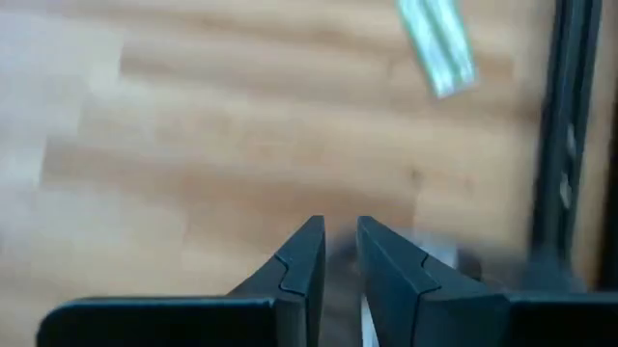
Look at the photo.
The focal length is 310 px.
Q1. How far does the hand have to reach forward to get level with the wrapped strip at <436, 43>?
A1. About 17.6 cm.

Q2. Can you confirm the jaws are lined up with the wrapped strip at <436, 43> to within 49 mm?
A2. no

